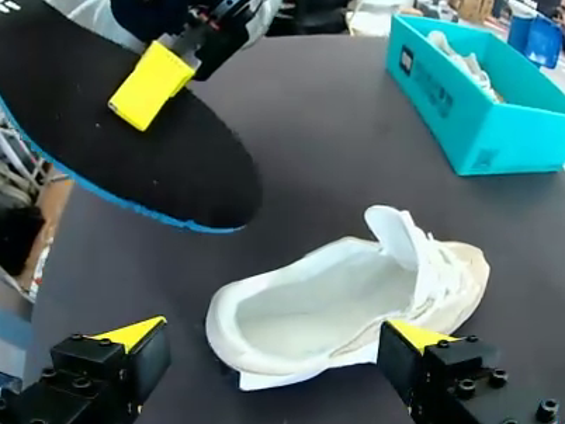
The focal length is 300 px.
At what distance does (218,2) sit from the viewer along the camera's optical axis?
5.92 inches

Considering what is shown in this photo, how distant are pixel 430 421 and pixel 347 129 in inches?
18.17

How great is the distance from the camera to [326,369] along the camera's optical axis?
26.0cm

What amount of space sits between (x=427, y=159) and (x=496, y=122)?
0.134m

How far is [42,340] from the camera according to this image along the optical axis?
0.269 meters

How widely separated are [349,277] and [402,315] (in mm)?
64

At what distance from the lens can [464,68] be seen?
436 mm

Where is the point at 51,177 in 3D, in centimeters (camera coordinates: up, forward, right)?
(24.5, 157.5, -158.9)

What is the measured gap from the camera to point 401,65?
1.726 feet

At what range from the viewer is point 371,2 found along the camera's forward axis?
1490 mm

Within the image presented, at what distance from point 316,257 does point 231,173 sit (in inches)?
4.34

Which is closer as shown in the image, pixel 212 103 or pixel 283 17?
pixel 212 103

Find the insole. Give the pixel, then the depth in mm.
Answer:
(103, 110), 106 mm

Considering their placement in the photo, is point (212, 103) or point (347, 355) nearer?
point (347, 355)

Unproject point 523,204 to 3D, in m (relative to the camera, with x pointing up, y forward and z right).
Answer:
(0.014, 0.364, 0.392)

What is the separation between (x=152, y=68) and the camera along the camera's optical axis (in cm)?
11.7

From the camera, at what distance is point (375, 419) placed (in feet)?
0.738

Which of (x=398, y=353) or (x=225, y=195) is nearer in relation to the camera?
(x=398, y=353)
